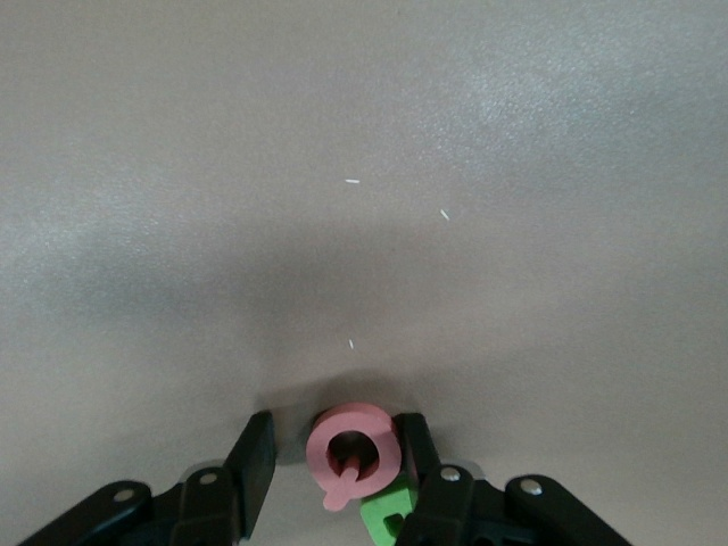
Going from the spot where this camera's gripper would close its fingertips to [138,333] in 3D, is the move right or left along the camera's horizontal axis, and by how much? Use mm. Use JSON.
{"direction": "left", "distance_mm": 67}

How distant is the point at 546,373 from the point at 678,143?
8.3cm

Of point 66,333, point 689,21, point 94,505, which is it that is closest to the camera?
point 94,505

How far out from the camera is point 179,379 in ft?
0.500

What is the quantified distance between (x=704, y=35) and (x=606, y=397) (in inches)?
4.58

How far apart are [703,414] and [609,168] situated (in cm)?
9.1

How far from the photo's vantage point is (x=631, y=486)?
0.155m

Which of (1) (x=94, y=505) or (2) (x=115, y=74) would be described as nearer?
(1) (x=94, y=505)

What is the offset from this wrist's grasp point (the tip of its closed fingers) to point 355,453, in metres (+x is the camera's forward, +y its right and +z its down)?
(-0.010, 0.007, 0.003)

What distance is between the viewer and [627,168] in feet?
0.449

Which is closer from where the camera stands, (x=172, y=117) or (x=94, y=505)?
(x=94, y=505)

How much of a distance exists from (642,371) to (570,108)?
90mm

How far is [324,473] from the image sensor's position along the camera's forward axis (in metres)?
0.148

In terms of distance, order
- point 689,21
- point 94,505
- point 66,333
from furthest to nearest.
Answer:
point 66,333, point 689,21, point 94,505

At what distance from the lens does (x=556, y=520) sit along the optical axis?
0.310 ft

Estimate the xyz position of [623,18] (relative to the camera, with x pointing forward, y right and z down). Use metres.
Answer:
(0.130, 0.077, -0.076)

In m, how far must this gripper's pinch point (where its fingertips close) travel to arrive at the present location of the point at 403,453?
0.028

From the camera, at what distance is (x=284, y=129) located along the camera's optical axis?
5.41 inches

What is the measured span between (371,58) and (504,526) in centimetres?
13.2

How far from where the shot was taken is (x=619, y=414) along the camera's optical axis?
0.150 metres

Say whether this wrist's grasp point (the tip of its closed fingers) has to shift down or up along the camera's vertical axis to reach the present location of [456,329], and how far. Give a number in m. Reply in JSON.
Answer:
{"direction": "up", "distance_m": 0.042}

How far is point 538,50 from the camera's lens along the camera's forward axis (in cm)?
13.2

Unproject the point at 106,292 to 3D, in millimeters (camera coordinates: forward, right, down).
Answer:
(148, -88, 6)

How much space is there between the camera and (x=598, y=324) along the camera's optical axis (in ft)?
0.477

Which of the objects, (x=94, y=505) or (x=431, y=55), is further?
(x=431, y=55)

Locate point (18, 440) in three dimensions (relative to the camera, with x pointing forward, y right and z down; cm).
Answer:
(15.8, -12.6, 6.0)

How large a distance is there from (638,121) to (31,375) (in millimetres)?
219
